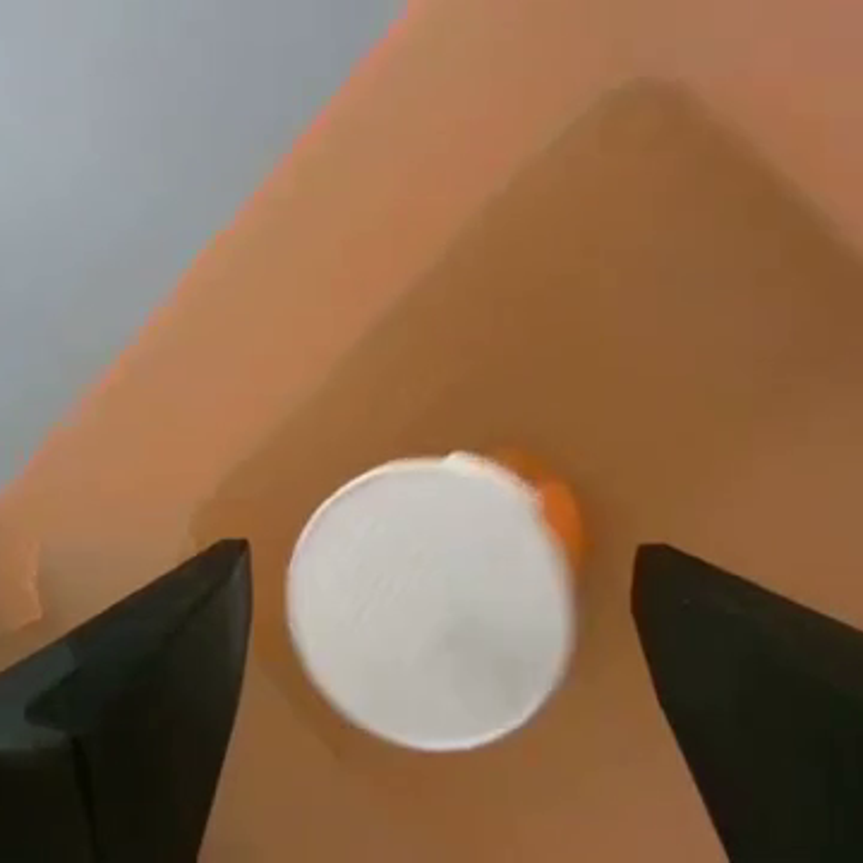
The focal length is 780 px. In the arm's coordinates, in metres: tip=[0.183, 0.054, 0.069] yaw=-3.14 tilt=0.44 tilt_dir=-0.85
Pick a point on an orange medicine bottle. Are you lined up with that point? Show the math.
Orange medicine bottle: at (437, 598)
Where the gripper would land: (466, 557)
Gap right in the image: about -0.005 m
Gap up in the image: about -0.007 m
Image right, in the arm's axes = (cos(yaw), sin(yaw)) = (cos(-3.14), sin(-3.14)) = (-1.000, -0.002)
Image up, in the arm's axes = (-sin(yaw), cos(yaw)) = (0.002, -1.000)
Move = gap right * image right + gap up * image up = -0.005 * (-1.000, -0.002) + (-0.007) * (0.002, -1.000) = (0.005, 0.007) m
Goal = tip + move = (0.183, 0.054) + (0.005, 0.007) = (0.188, 0.061) m
Length of the move = sqrt(0.005^2 + 0.007^2) = 0.009 m
Lined up (within 0.02 m)? 0.009 < 0.02, so yes
